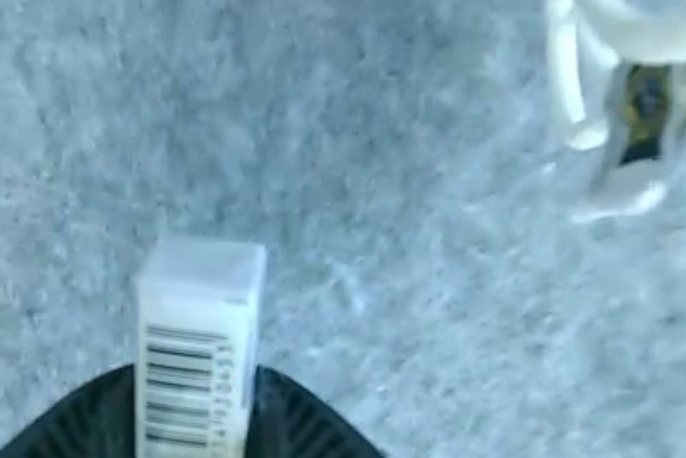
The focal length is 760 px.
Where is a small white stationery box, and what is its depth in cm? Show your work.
Pixel: (202, 341)
Edge pixels: (135, 425), (247, 435)
Size in the image = sqrt((247 - 135)^2 + (435 - 425)^2) = 112 px
True size: about 1.7 cm
Depth = focal length * true size / size in the image = 760 * 1.7 / 112 = 11.5 cm
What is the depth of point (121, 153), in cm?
17.0
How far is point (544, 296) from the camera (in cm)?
18.6
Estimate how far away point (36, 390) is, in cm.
17.1
